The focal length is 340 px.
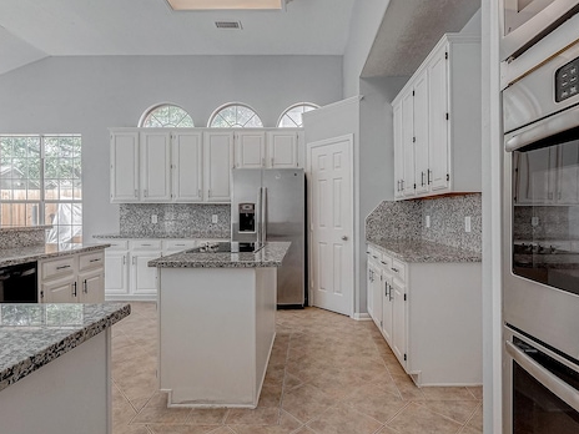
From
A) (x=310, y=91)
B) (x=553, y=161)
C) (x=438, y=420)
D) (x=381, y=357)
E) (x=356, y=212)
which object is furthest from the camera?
(x=310, y=91)

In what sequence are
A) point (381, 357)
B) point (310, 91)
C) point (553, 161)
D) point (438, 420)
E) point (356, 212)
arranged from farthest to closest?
1. point (310, 91)
2. point (356, 212)
3. point (381, 357)
4. point (438, 420)
5. point (553, 161)

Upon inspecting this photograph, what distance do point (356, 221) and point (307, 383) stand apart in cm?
198

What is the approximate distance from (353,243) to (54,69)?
544cm

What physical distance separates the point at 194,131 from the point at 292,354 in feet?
11.3

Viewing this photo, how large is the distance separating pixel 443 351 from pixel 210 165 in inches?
151

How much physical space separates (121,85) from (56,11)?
1.25 meters

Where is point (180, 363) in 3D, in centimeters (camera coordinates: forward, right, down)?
(221, -68, 92)

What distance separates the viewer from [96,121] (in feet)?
18.2

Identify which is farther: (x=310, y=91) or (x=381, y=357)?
(x=310, y=91)

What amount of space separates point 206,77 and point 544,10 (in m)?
5.35

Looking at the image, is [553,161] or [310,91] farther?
[310,91]

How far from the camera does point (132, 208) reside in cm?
546

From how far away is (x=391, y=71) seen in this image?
146 inches

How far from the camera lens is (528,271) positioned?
0.83m

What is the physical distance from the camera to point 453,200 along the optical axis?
2.99 m

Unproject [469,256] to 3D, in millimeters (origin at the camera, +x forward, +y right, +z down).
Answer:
(2370, 1269, 274)

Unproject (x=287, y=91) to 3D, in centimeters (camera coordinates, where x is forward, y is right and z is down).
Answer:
(534, -2, -195)

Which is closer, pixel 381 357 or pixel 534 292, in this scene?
pixel 534 292

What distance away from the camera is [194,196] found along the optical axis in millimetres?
5053

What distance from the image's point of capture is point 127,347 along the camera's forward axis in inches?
130

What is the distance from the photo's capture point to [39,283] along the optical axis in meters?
2.68

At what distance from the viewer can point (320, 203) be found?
4.50 metres
